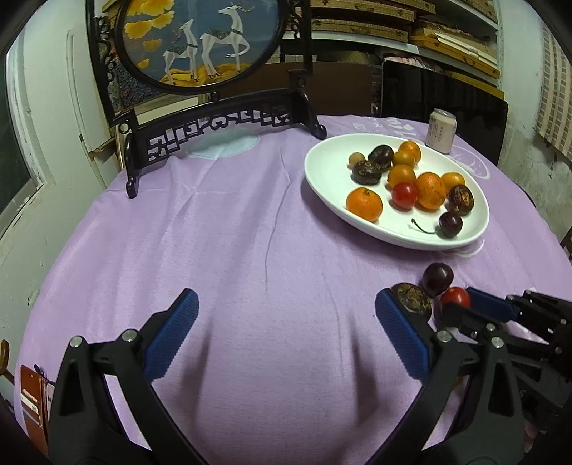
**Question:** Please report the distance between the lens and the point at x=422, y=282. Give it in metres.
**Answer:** It's roughly 0.156 m from the lens.

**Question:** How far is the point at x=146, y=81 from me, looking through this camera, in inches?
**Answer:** 9.8 in.

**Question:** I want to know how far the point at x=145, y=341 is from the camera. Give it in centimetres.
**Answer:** 6.3 cm from the camera.

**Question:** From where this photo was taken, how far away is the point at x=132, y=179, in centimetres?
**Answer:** Estimated at 30.8 cm.

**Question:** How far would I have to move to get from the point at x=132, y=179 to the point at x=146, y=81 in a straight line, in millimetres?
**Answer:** roughly 173 mm

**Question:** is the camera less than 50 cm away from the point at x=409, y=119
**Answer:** no

